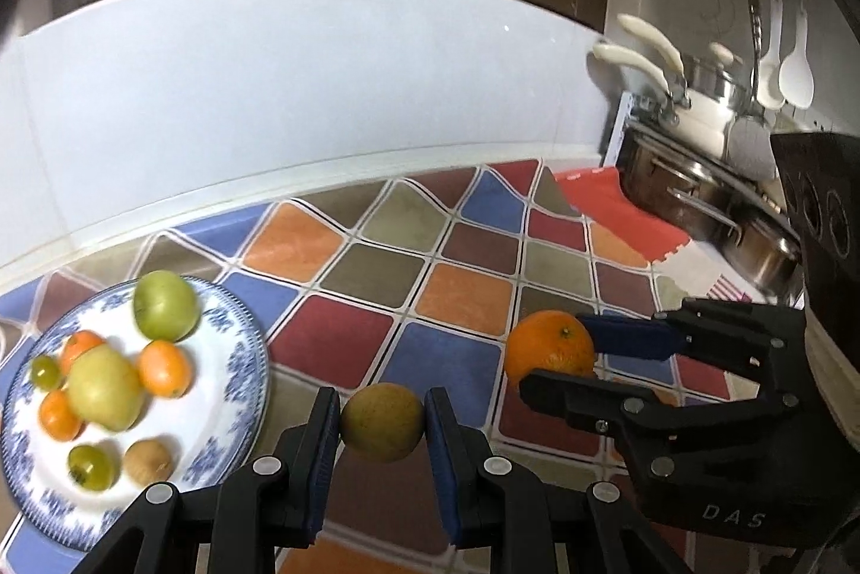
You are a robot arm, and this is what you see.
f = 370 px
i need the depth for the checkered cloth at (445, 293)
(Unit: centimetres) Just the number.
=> 28
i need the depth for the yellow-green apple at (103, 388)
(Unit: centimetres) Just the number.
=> 15
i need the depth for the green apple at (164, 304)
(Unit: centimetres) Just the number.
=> 20
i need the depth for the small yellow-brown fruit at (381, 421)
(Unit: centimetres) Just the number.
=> 11
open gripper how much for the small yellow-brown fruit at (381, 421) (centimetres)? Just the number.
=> 3
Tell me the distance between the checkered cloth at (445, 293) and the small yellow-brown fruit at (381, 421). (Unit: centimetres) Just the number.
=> 18
